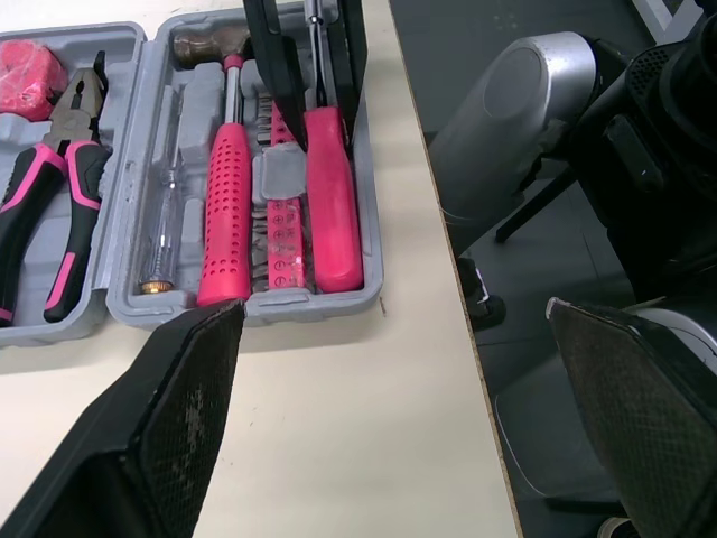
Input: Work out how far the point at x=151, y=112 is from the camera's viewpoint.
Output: 230 mm
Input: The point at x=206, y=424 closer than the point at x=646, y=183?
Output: yes
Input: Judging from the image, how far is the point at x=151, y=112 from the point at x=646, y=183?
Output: 274 mm
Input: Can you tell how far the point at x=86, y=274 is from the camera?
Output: 191 mm
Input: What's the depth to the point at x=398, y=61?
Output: 269 mm
